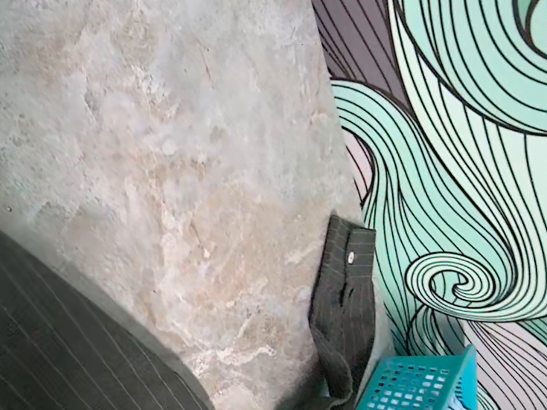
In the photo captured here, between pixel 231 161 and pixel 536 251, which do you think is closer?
pixel 231 161

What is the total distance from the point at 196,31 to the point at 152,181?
96 millimetres

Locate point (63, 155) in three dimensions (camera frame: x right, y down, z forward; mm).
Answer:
(-114, -25, 263)

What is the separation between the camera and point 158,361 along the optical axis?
310 mm

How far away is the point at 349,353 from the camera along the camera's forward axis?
572 millimetres

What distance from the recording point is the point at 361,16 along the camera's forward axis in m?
0.49

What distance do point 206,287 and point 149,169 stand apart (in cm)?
10.3

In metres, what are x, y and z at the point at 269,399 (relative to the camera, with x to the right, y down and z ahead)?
(-0.004, 0.178, 0.477)

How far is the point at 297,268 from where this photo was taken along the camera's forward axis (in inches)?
19.44

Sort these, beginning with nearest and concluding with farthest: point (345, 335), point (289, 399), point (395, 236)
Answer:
point (289, 399)
point (345, 335)
point (395, 236)

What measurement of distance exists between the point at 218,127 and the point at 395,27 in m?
0.19

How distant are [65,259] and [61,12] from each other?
0.12m

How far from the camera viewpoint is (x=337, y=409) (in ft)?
1.79

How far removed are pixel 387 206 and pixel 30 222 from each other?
1.470ft

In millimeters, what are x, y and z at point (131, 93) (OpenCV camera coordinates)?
(-86, -61, 303)

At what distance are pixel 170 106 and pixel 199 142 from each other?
37 millimetres

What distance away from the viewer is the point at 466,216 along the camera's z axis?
23.15 inches

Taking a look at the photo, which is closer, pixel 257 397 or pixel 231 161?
pixel 231 161

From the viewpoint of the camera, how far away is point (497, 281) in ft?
2.07

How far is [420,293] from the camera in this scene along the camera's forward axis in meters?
0.70

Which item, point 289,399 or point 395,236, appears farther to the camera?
point 395,236

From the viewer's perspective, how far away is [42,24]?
0.821 ft

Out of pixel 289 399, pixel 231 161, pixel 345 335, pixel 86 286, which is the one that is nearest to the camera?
pixel 86 286
